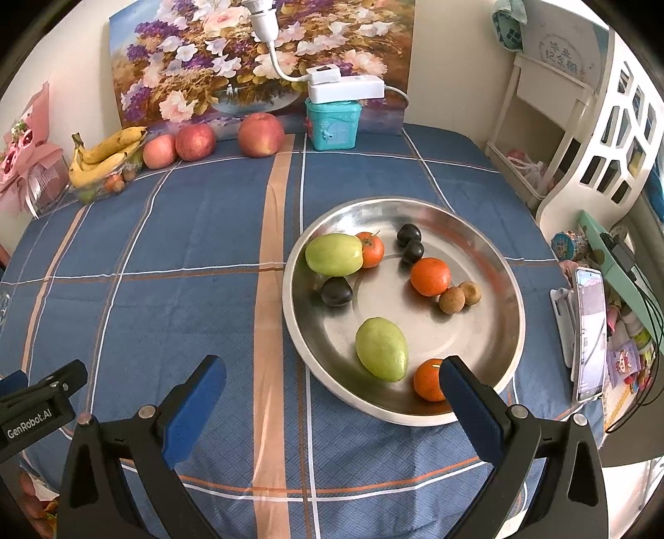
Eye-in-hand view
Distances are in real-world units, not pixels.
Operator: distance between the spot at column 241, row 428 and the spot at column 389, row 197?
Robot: Roughly 0.268 m.
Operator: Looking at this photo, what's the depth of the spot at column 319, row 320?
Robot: Roughly 0.218 m.
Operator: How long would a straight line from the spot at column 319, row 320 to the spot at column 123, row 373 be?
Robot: Roughly 0.207 m.
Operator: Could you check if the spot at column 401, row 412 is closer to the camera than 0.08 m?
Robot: No.
